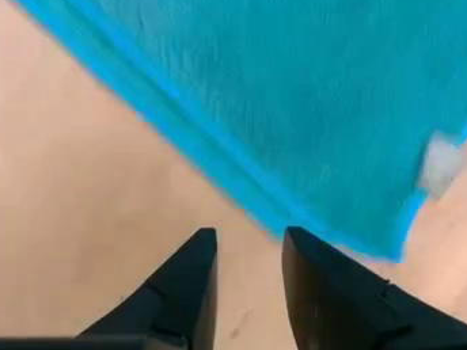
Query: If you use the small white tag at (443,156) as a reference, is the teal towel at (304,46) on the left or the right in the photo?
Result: left
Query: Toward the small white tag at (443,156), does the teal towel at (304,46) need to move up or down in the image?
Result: down
